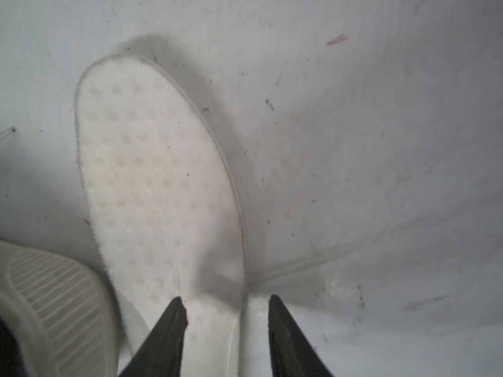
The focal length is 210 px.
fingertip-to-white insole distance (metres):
0.046
